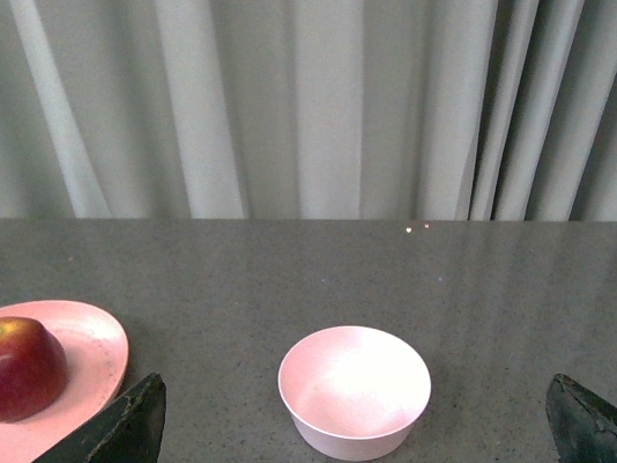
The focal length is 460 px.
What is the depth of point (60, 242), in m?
0.68
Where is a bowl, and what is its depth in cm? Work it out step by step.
Position in the image: (355, 392)
Endpoints: (292, 347), (410, 431)
Size in the image = sqrt((410 - 292)^2 + (431 - 347)^2) = 145 px
Real size ≈ 12.5 cm
Depth = focal length * real size / size in the image = 460 * 12.5 / 145 = 39.7 cm
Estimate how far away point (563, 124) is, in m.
0.62
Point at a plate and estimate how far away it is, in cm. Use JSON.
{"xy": [93, 348], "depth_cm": 46.7}
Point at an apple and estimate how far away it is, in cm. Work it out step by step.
Position in the image: (9, 366)
Endpoints: (9, 317), (9, 421)
Size in the image = 421 - 317 = 104 px
Real size ≈ 8.7 cm
Depth = focal length * real size / size in the image = 460 * 8.7 / 104 = 38.5 cm
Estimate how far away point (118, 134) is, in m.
0.67
